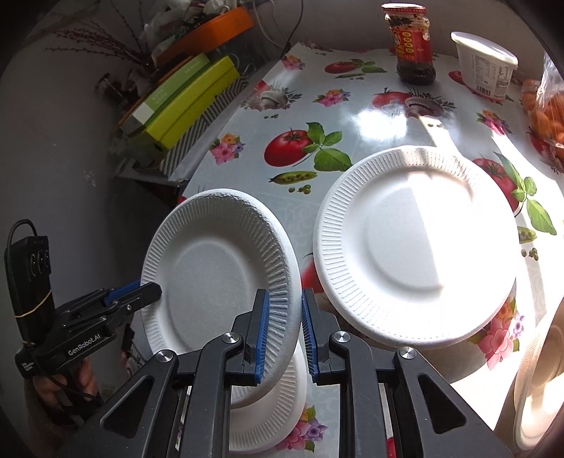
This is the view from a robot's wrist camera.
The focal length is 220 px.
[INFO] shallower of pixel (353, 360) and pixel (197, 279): pixel (353, 360)
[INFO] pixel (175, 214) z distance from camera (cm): 18
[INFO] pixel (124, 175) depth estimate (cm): 65
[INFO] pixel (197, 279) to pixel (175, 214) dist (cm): 6
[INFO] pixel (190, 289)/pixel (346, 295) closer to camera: pixel (346, 295)
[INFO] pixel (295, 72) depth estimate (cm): 34
